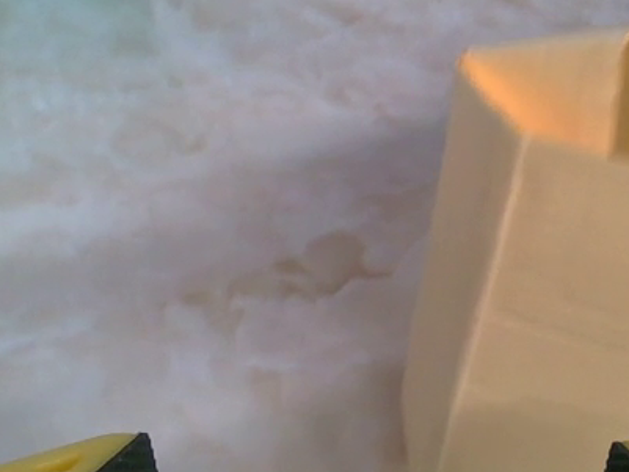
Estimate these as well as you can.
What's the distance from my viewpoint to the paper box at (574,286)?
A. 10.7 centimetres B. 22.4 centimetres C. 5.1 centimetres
A

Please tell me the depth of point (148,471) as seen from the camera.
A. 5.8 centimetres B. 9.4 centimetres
B

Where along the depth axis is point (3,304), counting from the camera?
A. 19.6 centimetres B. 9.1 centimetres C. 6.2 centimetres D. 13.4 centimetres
A

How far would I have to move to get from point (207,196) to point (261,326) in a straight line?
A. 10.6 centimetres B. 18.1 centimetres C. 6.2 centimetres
C

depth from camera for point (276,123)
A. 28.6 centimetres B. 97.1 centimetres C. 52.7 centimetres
A

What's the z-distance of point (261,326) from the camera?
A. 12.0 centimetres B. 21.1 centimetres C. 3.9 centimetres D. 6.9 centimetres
B

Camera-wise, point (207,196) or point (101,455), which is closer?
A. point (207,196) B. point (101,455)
B

